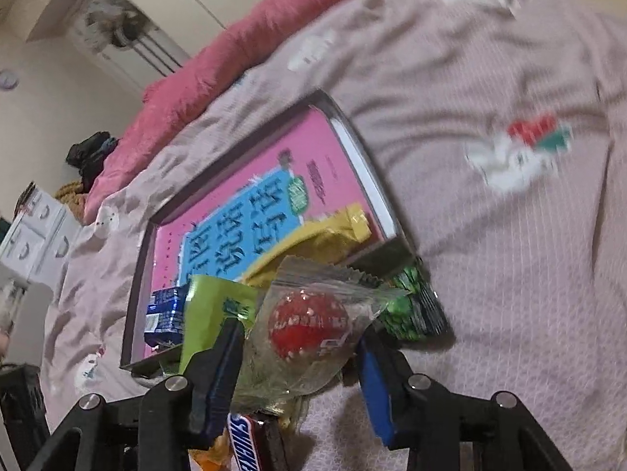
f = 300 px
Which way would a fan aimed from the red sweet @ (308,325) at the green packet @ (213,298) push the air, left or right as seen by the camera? Left.
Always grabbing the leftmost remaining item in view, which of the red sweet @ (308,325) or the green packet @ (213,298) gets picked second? The red sweet.
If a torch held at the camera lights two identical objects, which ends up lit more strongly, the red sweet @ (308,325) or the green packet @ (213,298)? The red sweet.
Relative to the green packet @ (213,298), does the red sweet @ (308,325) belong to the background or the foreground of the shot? The foreground.
